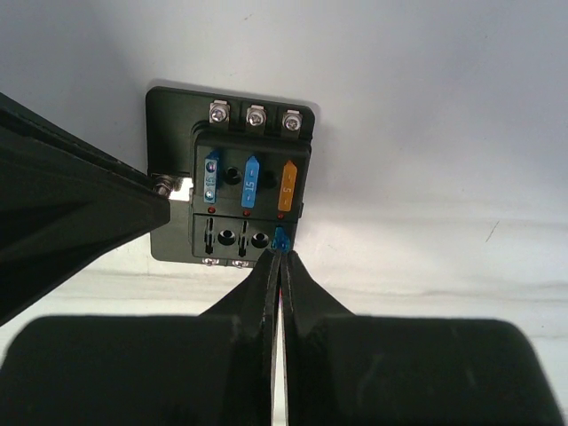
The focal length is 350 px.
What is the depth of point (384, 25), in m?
0.139
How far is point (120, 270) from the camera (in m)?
0.188
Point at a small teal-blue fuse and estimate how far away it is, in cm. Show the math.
Location: (253, 166)
Endpoints: (247, 207), (253, 156)
Span in pixels = √((253 - 247)² + (207 - 156)²) = 51 px
Actual span ≈ 2.0 cm
Depth = focal length × actual span / span in pixels = 350 × 2.0 / 51 = 13.7 cm
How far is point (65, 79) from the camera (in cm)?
14.2
